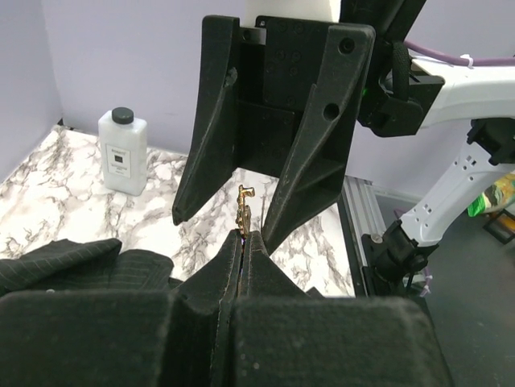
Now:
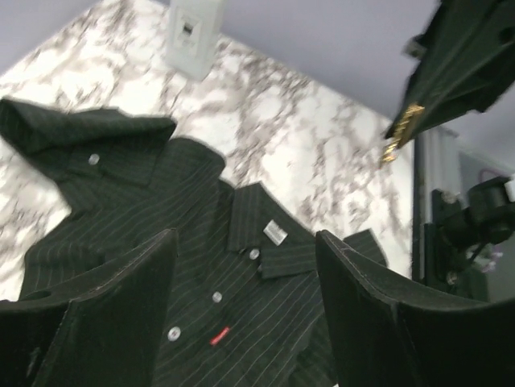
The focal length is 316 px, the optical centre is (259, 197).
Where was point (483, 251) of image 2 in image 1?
[415, 278]
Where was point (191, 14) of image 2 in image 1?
[119, 148]
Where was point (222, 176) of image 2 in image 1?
[172, 276]
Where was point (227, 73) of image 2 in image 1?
[161, 181]
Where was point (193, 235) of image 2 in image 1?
hidden
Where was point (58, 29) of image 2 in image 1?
[2, 181]
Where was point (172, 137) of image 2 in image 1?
[121, 252]
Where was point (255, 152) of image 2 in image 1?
[199, 246]
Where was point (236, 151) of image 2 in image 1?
[181, 250]
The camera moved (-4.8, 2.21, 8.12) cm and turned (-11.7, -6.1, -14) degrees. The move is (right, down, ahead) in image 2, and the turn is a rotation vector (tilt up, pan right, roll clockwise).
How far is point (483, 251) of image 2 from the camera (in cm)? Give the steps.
In image 1: (415, 278)
Lens distortion: small
Corrected for the turn = (415, 278) rotated by (11.7, 6.1, 14) degrees = (434, 254)
Shift in x = 434 - 483 = -49 px
Pixels from centre = 434 - 259 = 175 px
Depth = (focal length * move right - pixels from centre * move ahead) / shift = (316 * (-4.8) - 175 * 8.12) / (-49) = (-1516.8 - 1421) / (-49) = -2937.8 / (-49) = 60.0 cm
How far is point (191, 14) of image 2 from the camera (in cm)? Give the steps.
In image 1: (119, 148)
Lens distortion: small
Corrected for the turn = (119, 148) rotated by (11.7, 6.1, 14) degrees = (174, 53)
Shift in y = 53 - 14 = 39 px
Pixels from centre = 53 - 197 = -144 px
Depth = (focal length * move down - pixels from centre * move ahead) / shift = (316 * 2.21 - (-144) * 8.12) / 39 = (698.36 - (-1169.28)) / 39 = 1867.64 / 39 = 47.9 cm
